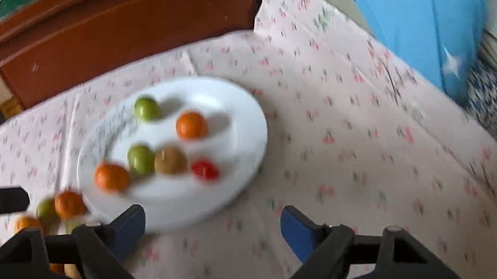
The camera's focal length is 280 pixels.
> If both were moved onto an empty tray, which would take up more of its surface, the orange at (191, 125) or the plate at (176, 201)?
the plate
> If the photo is cropped starting at the upper edge, would the red tomato at (204, 168) be removed before the orange at (191, 125)?
no
> Scanning this photo from bottom to top, which of the red tomato at (204, 168) or the orange at (191, 125) do you reach last?
the orange
> Which would more easily pass through a narrow gap, the orange at (191, 125) or the plate at (176, 201)?
the orange
